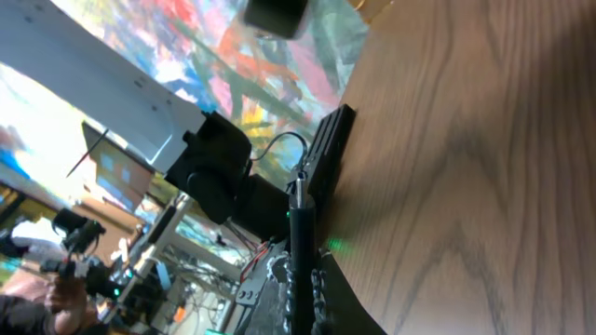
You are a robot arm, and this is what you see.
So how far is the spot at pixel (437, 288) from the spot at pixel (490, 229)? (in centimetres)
approximately 4.9 cm

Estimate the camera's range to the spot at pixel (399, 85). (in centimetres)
approximately 40.0 cm

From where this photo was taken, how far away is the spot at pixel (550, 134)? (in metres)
approximately 0.189 m

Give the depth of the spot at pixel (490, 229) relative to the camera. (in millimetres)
approximately 184 mm

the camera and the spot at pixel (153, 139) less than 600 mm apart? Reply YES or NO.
YES

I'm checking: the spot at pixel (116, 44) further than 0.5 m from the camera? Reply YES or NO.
YES

